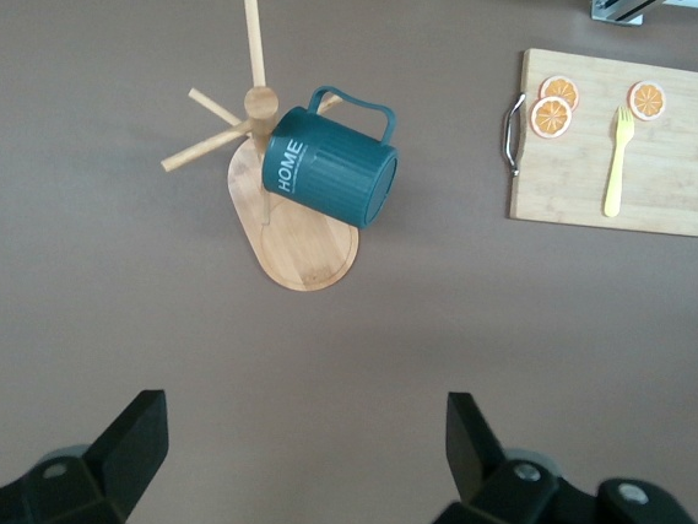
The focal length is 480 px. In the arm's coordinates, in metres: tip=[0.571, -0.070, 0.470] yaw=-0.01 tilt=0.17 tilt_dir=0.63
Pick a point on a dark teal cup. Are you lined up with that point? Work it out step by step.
Dark teal cup: pixel (323, 165)
Spot straight below the gripper: (282, 292)
Error right in the image ~ 0.032 m
Error up in the image ~ 0.126 m
Image right, in the arm's axes = (cos(yaw), sin(yaw)) = (cos(-0.01), sin(-0.01)) = (1.000, -0.010)
Image up, in the arm's axes = (-sin(yaw), cos(yaw)) = (0.010, 1.000)
Move = error right * image right + error up * image up = 0.032 * (1.000, -0.010) + 0.126 * (0.010, 1.000) = (0.033, 0.126) m
Target = tip + move = (0.571, -0.070) + (0.033, 0.126) = (0.604, 0.056) m
Length of the move = sqrt(0.033**2 + 0.126**2) = 0.130 m
Lined up (within 0.02 m)? 0.130 >= 0.02, so no
